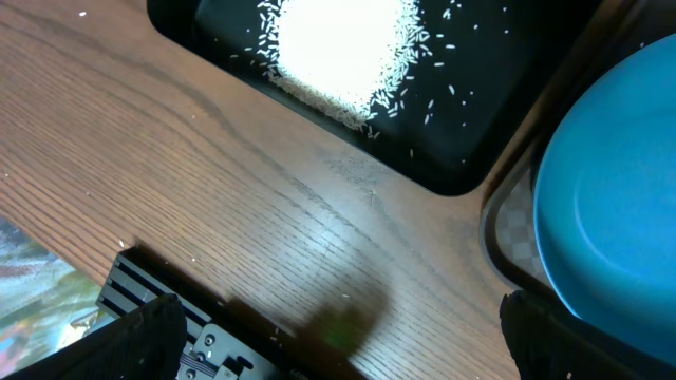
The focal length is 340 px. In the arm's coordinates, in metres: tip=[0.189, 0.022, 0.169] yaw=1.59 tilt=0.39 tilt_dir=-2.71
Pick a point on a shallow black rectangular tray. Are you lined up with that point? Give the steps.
Shallow black rectangular tray: pixel (501, 67)
Going straight down, the gripper lands at: (376, 211)
Gap right in the picture ~ 0.086 m
Gap up in the picture ~ 0.108 m
Picture right, in the arm's axes = (cos(yaw), sin(yaw)) = (cos(1.59), sin(1.59)) = (-0.019, 1.000)
Picture up, in the arm's axes = (-sin(yaw), cos(yaw)) = (-1.000, -0.019)
Move = gap right * picture right + gap up * picture up = 0.086 * (-0.019, 1.000) + 0.108 * (-1.000, -0.019) = (-0.110, 0.084) m
Goal = tip + move = (0.189, 0.022) + (-0.110, 0.084) = (0.079, 0.106) m
Distance to move = sqrt((-0.110)**2 + 0.084**2) = 0.138 m
Lined up (within 0.02 m)? 0.138 >= 0.02, so no
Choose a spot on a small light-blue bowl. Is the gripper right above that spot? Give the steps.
Small light-blue bowl: pixel (604, 215)
Going straight down, the gripper lands at: (376, 211)
Gap right in the picture ~ 0.161 m
Gap up in the picture ~ 0.004 m
Picture right, in the arm's axes = (cos(yaw), sin(yaw)) = (cos(1.59), sin(1.59)) = (-0.019, 1.000)
Picture up, in the arm's axes = (-sin(yaw), cos(yaw)) = (-1.000, -0.019)
Move = gap right * picture right + gap up * picture up = 0.161 * (-0.019, 1.000) + 0.004 * (-1.000, -0.019) = (-0.007, 0.161) m
Goal = tip + move = (0.189, 0.022) + (-0.007, 0.161) = (0.182, 0.183) m
Distance to move = sqrt((-0.007)**2 + 0.161**2) = 0.161 m
Lined up (within 0.02 m)? 0.161 >= 0.02, so no
